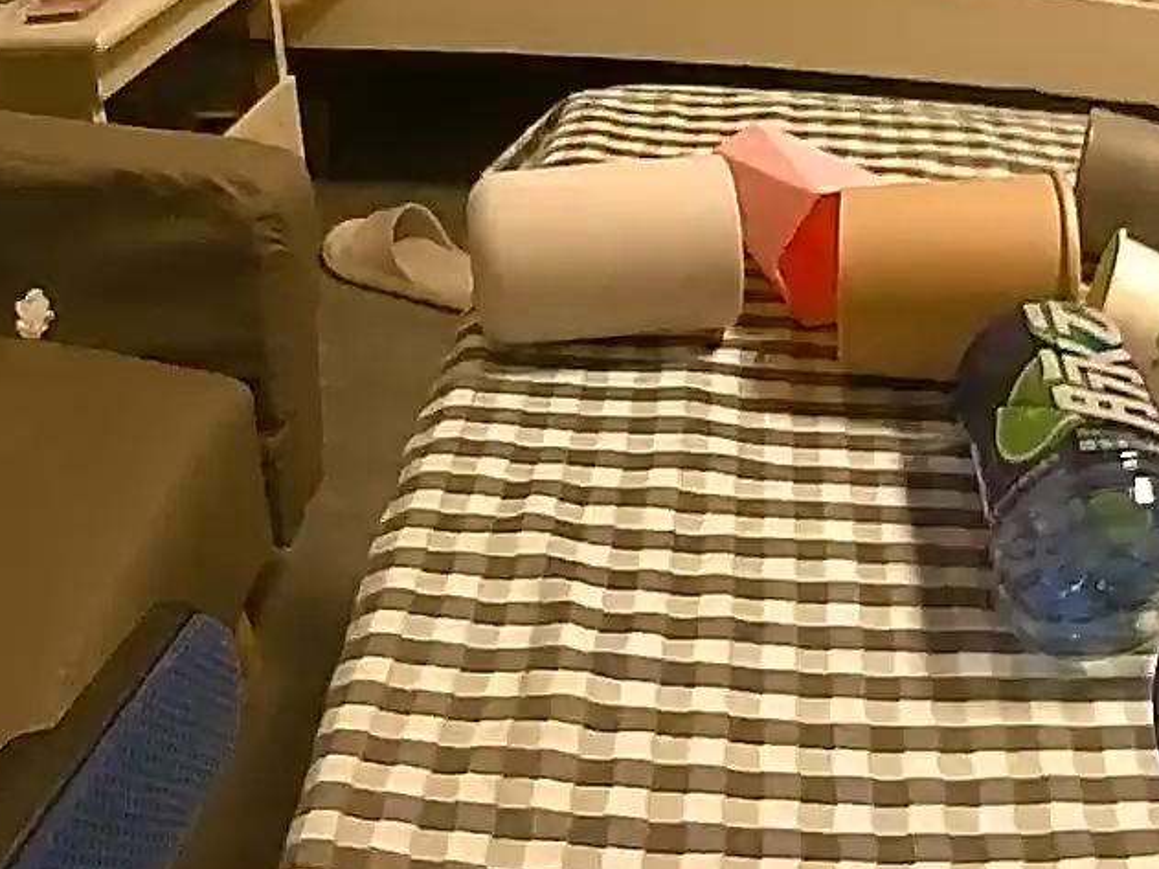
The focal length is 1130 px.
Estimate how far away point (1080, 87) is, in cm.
138.1
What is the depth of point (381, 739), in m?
0.291
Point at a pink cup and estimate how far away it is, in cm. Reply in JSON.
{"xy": [792, 217], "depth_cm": 45.4}
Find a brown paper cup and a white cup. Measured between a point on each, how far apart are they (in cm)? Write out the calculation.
Brown paper cup: at (957, 272), depth: about 39.6 cm
White cup: at (603, 254), depth: about 42.4 cm
Offset across the image: about 12.8 cm
Depth offset = 42.4 - 39.6 = 2.8 cm
Straight-line distance = sqrt(offset across the image^2 + depth offset^2) = sqrt(12.8^2 + 2.8^2) = 13.1 cm
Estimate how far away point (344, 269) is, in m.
1.378
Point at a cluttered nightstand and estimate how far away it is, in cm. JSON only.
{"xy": [54, 19], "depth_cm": 92.7}
